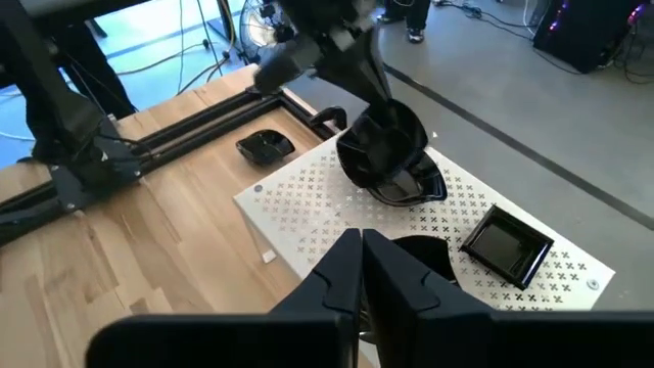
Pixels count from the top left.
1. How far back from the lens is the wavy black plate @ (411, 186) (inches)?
The wavy black plate @ (411, 186) lies at roughly 14.0 in from the camera.
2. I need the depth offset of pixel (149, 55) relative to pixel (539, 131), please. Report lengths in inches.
Depth-wise, pixel (149, 55) exceeds pixel (539, 131) by 23.1 in.
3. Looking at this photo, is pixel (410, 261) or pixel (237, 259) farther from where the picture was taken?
Comparing pixel (410, 261) with pixel (237, 259), the object at greater depth is pixel (237, 259).
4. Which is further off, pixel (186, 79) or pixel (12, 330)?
Out of pixel (186, 79) and pixel (12, 330), the one further from the camera is pixel (186, 79).
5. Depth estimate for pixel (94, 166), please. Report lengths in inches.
In this image, the depth of pixel (94, 166) is roughly 20.9 in.
